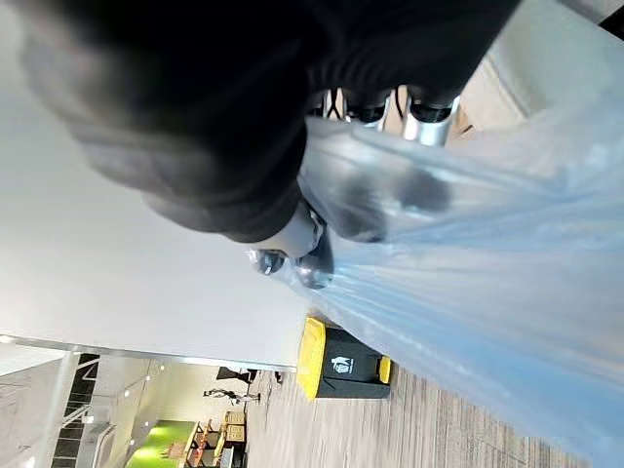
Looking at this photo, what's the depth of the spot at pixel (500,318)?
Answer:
13.8 centimetres
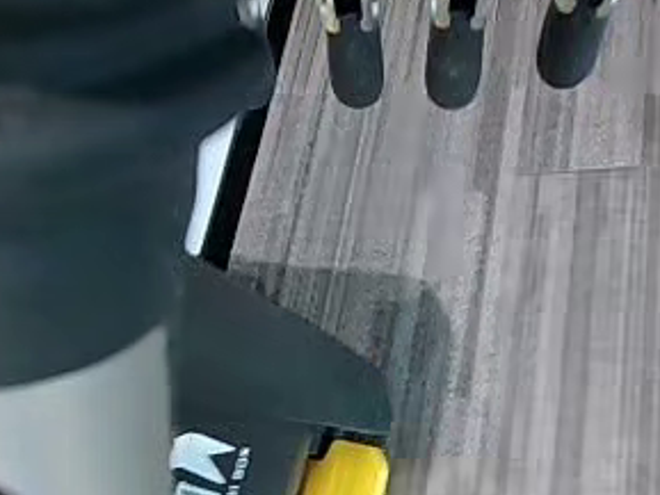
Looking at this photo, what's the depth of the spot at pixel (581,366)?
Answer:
69.3 centimetres
